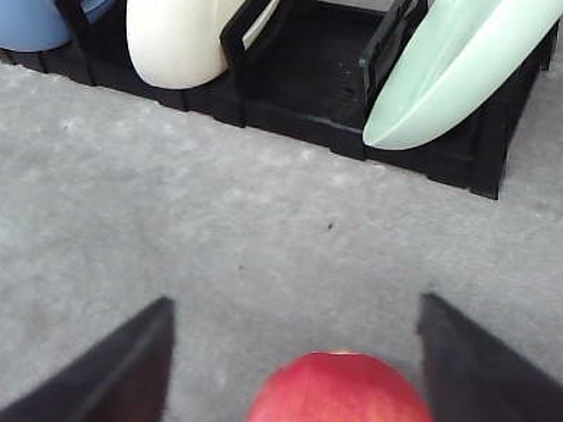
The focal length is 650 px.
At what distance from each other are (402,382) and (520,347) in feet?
0.27

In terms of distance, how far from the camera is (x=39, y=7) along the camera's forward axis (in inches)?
16.34

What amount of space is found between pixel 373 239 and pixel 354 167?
0.05 metres

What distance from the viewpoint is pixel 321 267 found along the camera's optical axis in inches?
14.14

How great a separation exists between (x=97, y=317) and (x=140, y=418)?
0.28 metres

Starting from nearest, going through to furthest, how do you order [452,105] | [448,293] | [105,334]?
1. [452,105]
2. [448,293]
3. [105,334]

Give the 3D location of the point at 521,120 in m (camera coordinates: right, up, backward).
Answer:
(0.145, 0.055, -0.387)

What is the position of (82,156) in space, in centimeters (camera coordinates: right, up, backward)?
(-13.5, 3.7, -44.4)

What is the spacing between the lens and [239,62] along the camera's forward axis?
394mm

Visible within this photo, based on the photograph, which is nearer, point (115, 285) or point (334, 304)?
point (334, 304)

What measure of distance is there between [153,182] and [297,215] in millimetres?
101

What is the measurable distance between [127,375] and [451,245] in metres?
0.28

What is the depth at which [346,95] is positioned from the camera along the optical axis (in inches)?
16.47

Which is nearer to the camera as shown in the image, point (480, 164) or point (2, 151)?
point (480, 164)

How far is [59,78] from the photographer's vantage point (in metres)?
0.50

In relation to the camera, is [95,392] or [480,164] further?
[480,164]

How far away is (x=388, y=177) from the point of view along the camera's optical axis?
38.4cm

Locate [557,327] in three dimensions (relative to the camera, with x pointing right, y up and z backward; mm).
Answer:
(132, -55, -315)

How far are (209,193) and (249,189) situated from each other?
0.03 metres

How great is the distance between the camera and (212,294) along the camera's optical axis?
1.195 ft

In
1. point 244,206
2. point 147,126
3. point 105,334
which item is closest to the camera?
point 105,334

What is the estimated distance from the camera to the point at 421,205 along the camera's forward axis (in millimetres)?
368

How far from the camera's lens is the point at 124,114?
18.08 inches
